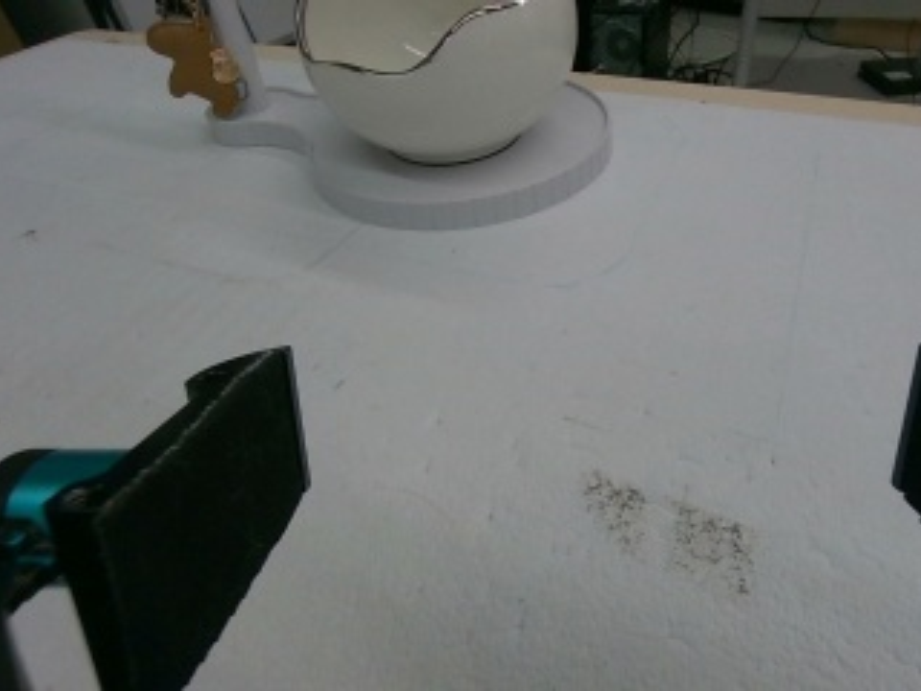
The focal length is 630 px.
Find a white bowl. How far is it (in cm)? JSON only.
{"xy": [436, 73], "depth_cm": 25.8}
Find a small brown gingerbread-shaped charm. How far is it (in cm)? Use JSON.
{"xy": [202, 76], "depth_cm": 35.6}
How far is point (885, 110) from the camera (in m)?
0.390
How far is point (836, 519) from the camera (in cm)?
17.6
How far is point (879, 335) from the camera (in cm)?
22.9
